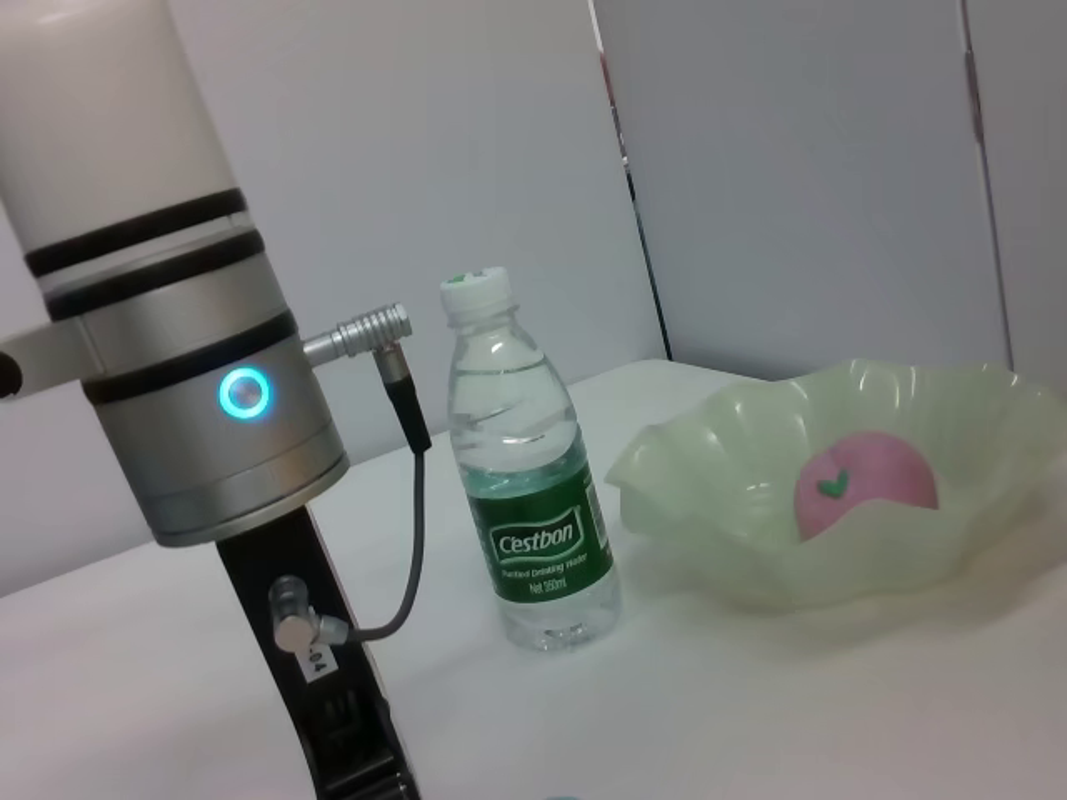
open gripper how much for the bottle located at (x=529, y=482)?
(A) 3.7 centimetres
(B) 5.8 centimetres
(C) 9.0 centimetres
B
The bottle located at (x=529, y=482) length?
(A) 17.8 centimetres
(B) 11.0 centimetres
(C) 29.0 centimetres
A
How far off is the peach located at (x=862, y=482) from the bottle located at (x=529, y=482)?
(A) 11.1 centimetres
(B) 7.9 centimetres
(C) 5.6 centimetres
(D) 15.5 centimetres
D
